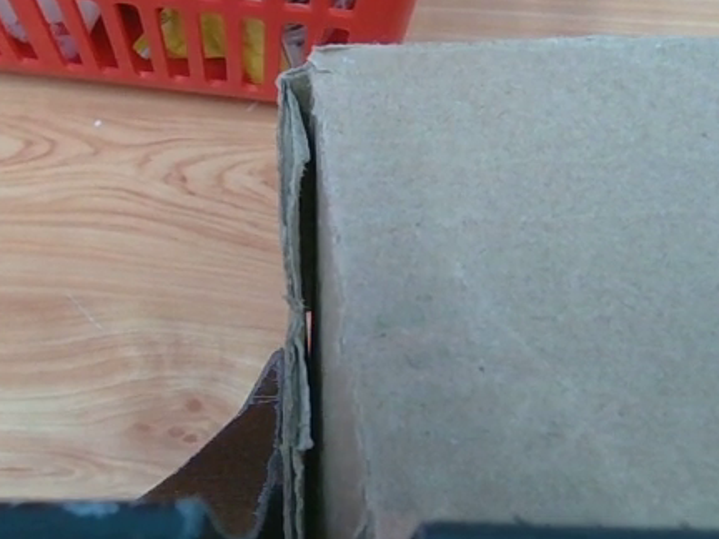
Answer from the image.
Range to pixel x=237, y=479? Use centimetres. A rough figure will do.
8
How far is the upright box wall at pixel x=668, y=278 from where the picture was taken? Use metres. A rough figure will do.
0.08
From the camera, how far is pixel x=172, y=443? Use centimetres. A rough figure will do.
24
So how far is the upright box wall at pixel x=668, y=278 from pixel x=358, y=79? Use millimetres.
45
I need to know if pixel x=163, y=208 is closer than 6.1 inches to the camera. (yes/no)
no
